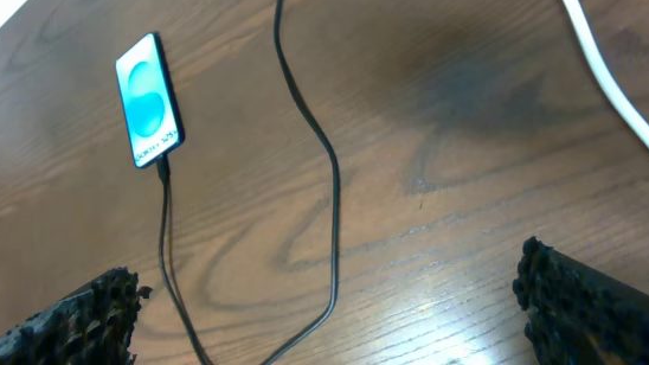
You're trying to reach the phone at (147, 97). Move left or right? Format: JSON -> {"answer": "left"}
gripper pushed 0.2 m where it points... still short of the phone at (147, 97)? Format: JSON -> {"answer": true}
